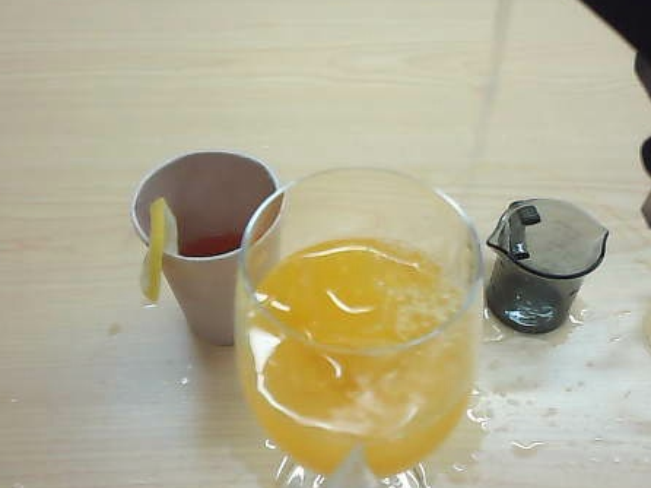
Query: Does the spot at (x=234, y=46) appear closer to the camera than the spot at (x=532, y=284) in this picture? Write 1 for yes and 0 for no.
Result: 0
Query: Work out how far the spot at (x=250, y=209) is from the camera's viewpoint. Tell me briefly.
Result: About 37.6 cm.
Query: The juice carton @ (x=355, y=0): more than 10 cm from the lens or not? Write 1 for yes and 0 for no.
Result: I can't answer that: there isn't a juice carton in the photo.
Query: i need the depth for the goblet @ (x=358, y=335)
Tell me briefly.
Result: Looks like 19.6 cm.
